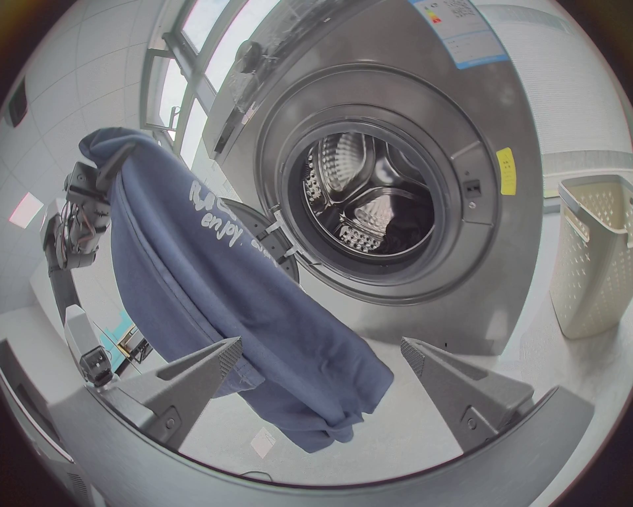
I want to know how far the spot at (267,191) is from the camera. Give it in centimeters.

37.8 cm.

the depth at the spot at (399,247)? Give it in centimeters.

38.8 cm.

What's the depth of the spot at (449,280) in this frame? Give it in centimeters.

25.3 cm.

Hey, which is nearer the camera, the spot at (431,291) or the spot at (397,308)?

The spot at (431,291).

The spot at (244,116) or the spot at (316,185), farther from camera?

The spot at (316,185).

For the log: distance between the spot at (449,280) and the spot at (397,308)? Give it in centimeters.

15.1 cm.

